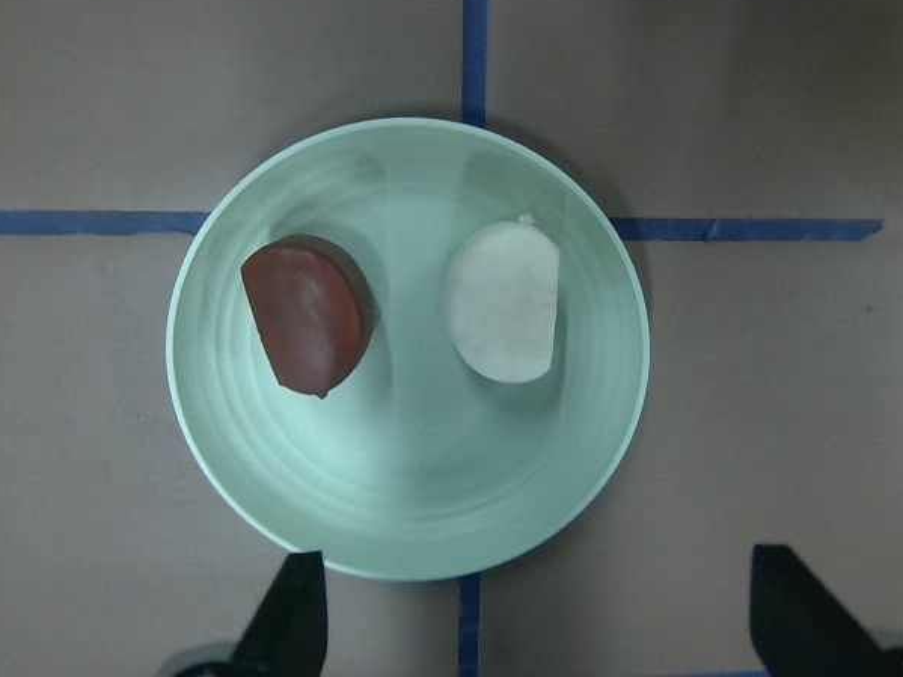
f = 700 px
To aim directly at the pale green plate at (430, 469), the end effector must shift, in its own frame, down.
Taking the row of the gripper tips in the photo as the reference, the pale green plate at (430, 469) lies above it.
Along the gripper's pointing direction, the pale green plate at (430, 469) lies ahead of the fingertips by 16.4cm.
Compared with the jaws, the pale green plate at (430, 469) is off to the left.
